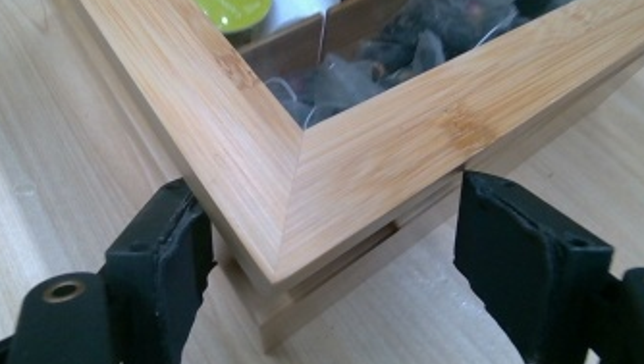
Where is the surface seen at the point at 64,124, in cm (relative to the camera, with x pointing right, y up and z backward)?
(-13.0, 2.9, -20.3)

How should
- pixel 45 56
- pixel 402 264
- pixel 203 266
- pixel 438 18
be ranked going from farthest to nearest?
pixel 45 56
pixel 402 264
pixel 438 18
pixel 203 266

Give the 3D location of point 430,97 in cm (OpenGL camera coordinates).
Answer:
(2.5, 1.9, -9.7)

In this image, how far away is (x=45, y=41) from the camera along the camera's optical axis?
0.225 m

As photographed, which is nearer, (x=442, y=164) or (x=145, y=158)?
(x=442, y=164)

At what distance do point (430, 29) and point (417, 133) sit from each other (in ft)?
0.316

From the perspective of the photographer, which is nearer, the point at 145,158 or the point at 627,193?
the point at 145,158

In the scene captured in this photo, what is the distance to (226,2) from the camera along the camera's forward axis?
0.157 m

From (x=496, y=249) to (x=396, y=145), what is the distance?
0.028 meters

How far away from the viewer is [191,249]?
7.7 centimetres

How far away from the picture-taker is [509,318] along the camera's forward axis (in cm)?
8.1

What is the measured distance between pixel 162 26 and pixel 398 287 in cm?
14.2

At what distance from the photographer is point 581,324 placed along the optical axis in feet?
0.240

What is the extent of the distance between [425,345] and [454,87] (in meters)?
0.119

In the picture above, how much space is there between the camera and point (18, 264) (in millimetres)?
171

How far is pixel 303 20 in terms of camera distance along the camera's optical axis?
15.1 centimetres

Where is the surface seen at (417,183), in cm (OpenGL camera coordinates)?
(1.9, 0.0, -8.5)

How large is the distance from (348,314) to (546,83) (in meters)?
0.117

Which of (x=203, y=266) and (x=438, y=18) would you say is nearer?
(x=203, y=266)

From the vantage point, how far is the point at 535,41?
0.119m

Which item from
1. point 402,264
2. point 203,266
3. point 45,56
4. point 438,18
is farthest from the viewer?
point 45,56

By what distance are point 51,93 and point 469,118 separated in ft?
0.696

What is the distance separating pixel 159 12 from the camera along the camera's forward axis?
0.315 ft
